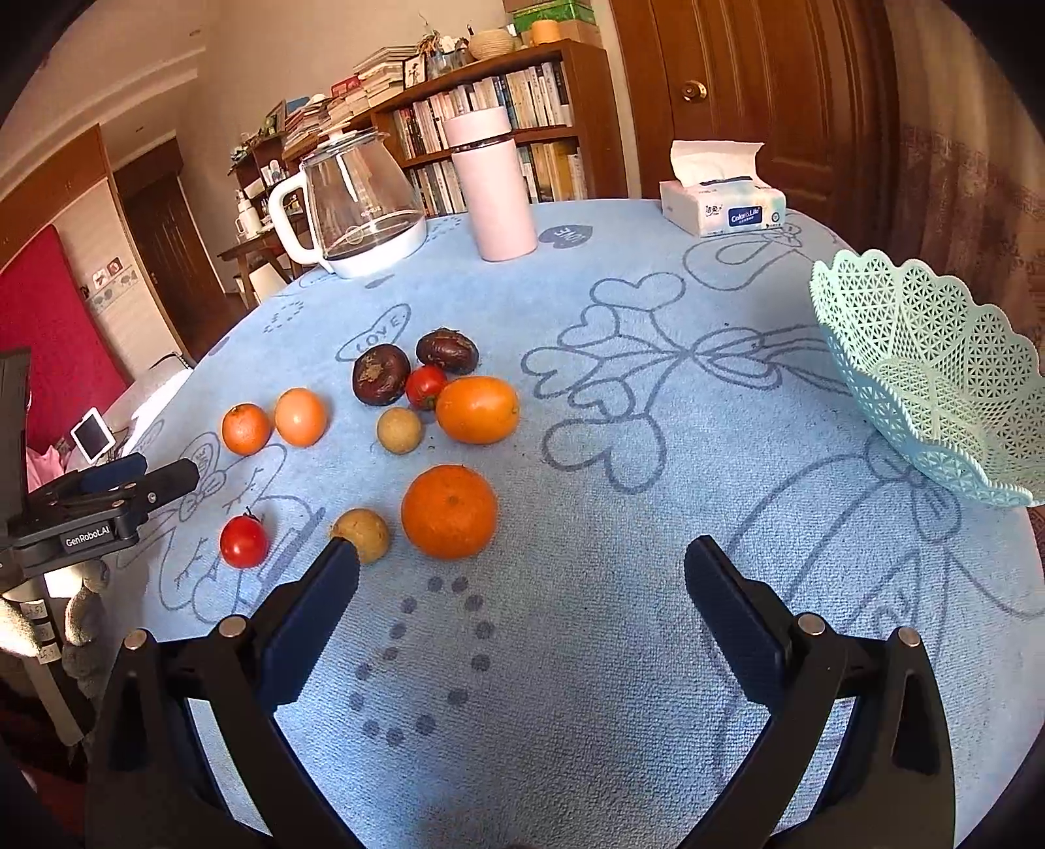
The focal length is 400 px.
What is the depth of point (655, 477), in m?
0.171
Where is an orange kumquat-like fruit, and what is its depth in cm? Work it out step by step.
Pixel: (476, 411)
Opposite edges: (435, 410), (519, 410)
Span in pixels = 519 − 435 = 84 px
Real span ≈ 4.2 cm
Distance from the camera = focal length × real span / span in pixels = 400 × 4.2 / 84 = 20.0 cm
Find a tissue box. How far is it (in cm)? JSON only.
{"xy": [722, 206], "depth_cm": 32.9}
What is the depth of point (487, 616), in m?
0.141
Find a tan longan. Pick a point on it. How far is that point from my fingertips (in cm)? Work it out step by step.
Where the fingertips would meet: at (522, 538), depth ≈ 12.9 cm
Tan longan: at (400, 430), depth ≈ 20.6 cm
Ahead = object depth − fingertip depth = 20.6 − 12.9 = 7.7 cm
Right of the fingertips ≈ -6.3 cm
Down from the fingertips ≈ -3.5 cm
Total distance = √(ahead² + right² + down²) = √(7.7² + (-6.3)² + (-3.5)²) = 10.5 cm
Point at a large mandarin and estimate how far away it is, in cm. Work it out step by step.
Pixel: (448, 511)
Opposite edges: (400, 512), (498, 512)
Span in pixels = 498 − 400 = 98 px
Real span ≈ 3.9 cm
Distance from the camera = focal length × real span / span in pixels = 400 × 3.9 / 98 = 15.9 cm
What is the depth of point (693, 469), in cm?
17.0
